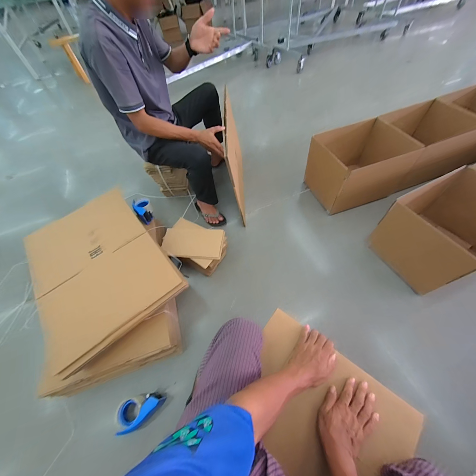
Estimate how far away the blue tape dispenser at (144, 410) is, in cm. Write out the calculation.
Edges: (115, 435), (164, 392)
Physical span ≈ 23.3 cm
Span in the image = √((164 − 115)² + (435 − 392)²) = 65 px
Focal length ≈ 200 px
Depth = focal length × physical span / span in the image = 200 × 23.3 / 65 = 71.7 cm
